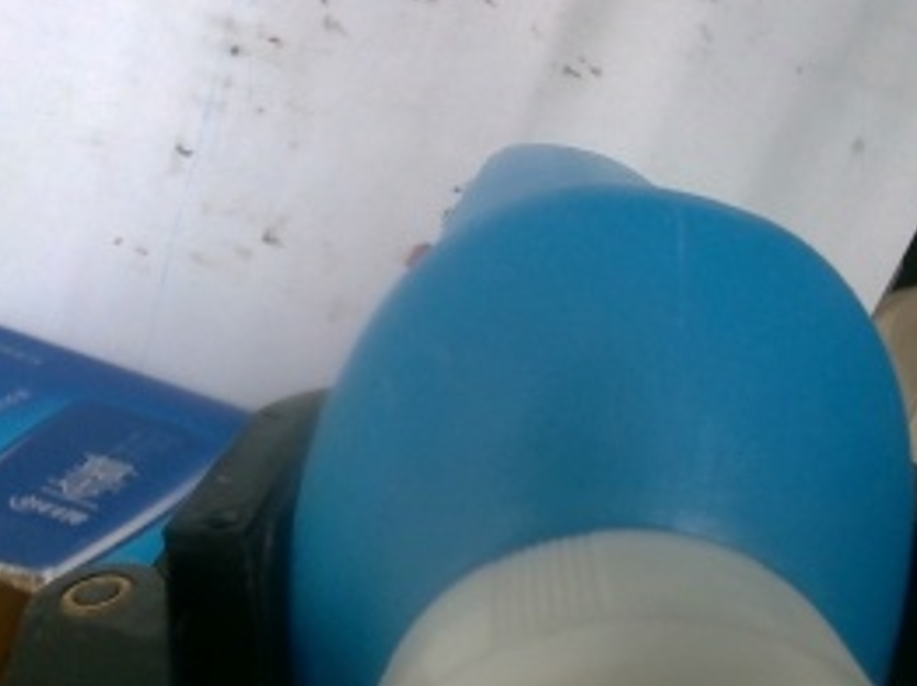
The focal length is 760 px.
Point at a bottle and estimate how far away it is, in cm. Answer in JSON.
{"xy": [600, 561], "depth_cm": 6.1}
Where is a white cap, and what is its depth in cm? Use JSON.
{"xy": [621, 680], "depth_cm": 4.9}
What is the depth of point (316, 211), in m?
0.327
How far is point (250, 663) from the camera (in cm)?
7.6
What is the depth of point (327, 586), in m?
0.076
